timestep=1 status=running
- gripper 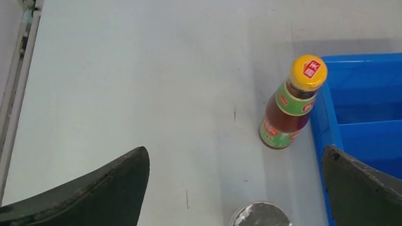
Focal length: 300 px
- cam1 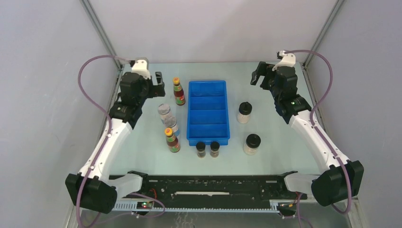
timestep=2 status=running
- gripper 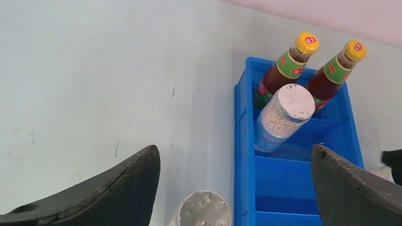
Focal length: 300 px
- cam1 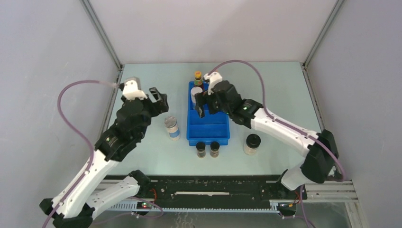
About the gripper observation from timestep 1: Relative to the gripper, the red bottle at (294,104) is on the right.
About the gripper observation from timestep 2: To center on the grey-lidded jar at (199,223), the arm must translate left.
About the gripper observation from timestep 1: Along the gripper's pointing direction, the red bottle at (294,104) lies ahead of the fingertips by 12.0 cm.
